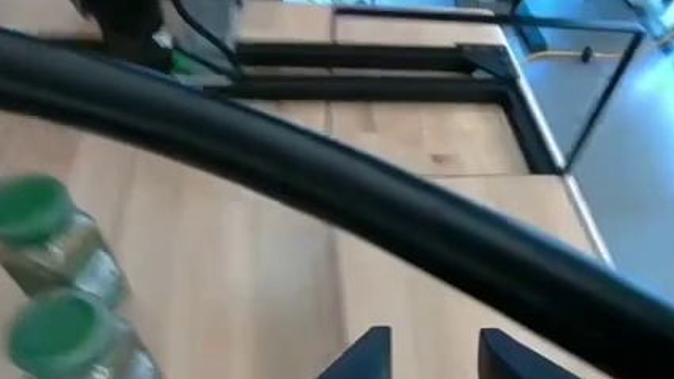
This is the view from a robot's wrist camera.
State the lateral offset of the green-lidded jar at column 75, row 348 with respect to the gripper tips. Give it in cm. 15.4 left
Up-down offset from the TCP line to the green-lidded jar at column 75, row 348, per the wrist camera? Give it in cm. 6.3 down
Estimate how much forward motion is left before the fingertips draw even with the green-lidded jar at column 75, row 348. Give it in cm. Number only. 10.7
